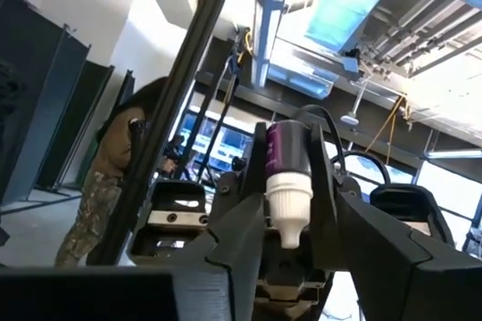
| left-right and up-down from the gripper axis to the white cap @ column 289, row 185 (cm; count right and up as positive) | [-0.7, 0.8] |
